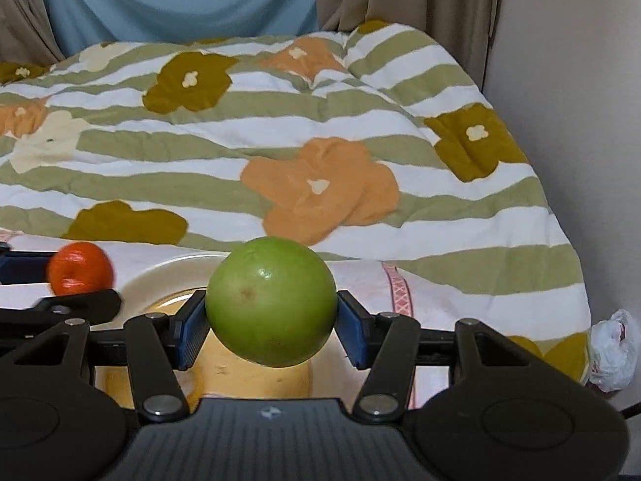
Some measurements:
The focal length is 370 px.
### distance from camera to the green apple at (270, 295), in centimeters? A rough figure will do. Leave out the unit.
11

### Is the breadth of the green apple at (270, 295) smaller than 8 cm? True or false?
true

